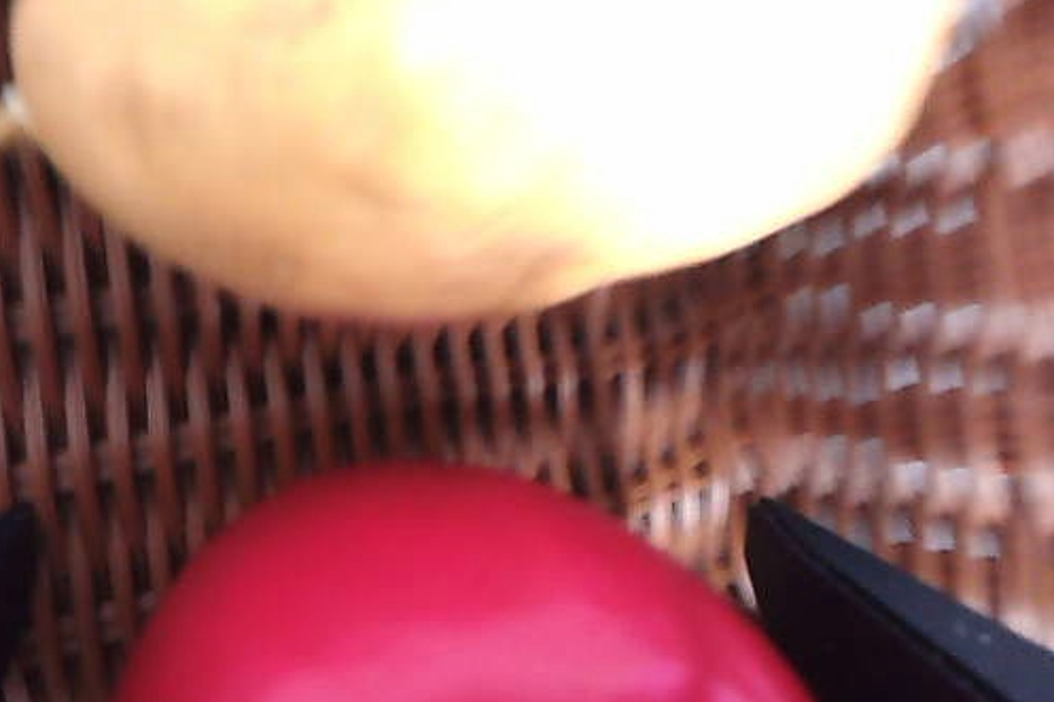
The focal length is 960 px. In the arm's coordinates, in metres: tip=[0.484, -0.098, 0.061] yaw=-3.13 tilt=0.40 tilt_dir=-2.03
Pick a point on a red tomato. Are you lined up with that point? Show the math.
Red tomato: pixel (410, 637)
Spot straight below the gripper: (403, 531)
Error right in the picture ≈ -0.007 m
Error up in the picture ≈ 0.002 m
Picture right, in the arm's axes = (cos(yaw), sin(yaw)) = (cos(-3.13), sin(-3.13)) = (-1.000, -0.012)
Picture up, in the arm's axes = (-sin(yaw), cos(yaw)) = (0.012, -1.000)
Move = error right · picture right + error up · picture up = -0.007 · (-1.000, -0.012) + 0.002 · (0.012, -1.000) = (0.007, -0.002) m
Goal = tip + move = (0.484, -0.098) + (0.007, -0.002) = (0.491, -0.100) m
Distance to move = √(0.007² + (-0.002)²) = 0.007 m
Lined up (within 0.02 m)? 0.007 < 0.02, so yes
